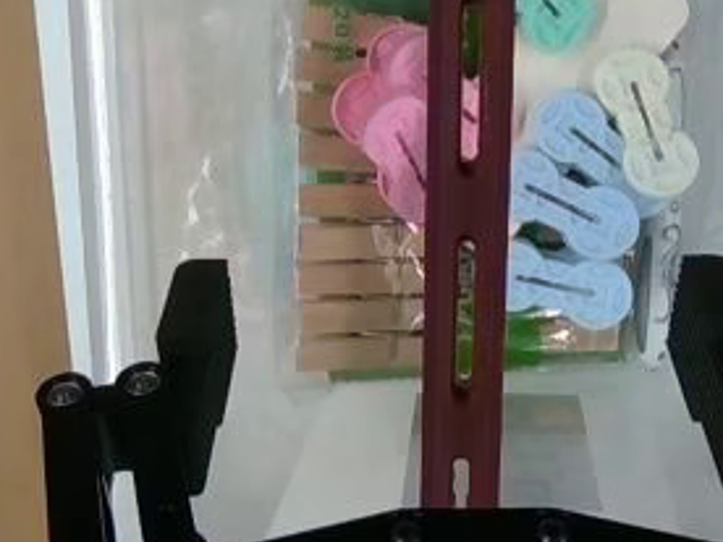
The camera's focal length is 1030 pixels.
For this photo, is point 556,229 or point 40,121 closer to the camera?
Point 556,229.

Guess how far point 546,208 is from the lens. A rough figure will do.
36 cm, roughly.

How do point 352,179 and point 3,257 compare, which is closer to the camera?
Point 352,179, by the look of it.

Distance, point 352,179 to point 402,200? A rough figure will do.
Straight line: 3 cm.

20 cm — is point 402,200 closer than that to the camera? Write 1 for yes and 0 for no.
0

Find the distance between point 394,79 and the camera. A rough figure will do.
The depth is 34 cm.

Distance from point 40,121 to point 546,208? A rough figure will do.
23 cm

